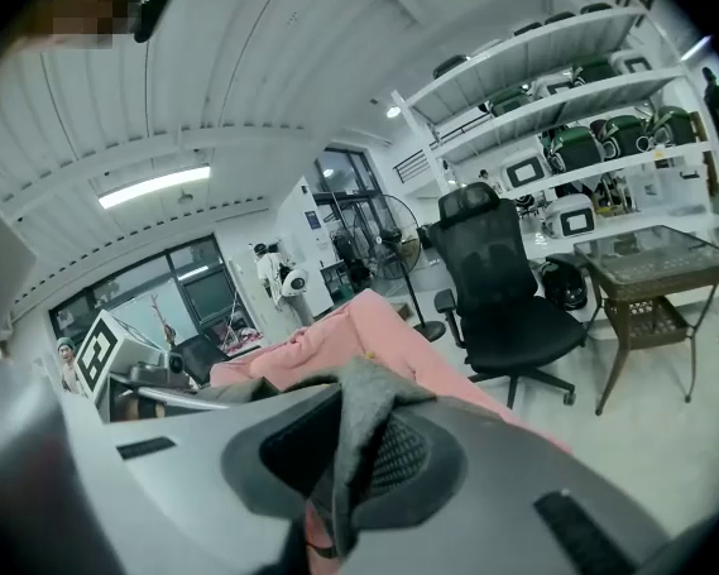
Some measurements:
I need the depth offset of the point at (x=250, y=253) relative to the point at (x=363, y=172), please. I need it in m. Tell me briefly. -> Roughly -3.34 meters.
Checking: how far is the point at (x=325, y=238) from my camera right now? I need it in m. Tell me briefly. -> I'd say 4.52 meters.
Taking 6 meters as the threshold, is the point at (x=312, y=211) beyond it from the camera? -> no
